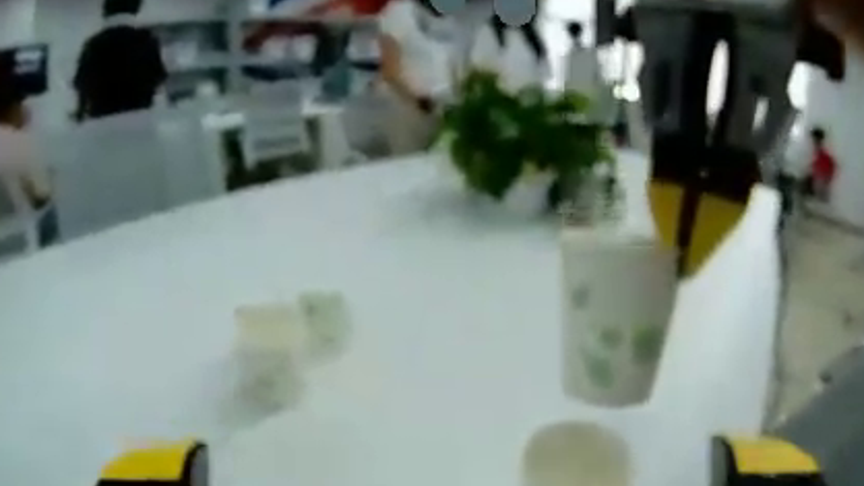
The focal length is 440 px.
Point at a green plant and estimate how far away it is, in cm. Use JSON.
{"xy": [503, 133], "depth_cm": 76.4}
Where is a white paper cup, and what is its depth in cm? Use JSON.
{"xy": [575, 462], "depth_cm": 25.0}
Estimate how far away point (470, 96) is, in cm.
83.7
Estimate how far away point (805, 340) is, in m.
1.989
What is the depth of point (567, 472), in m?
0.242
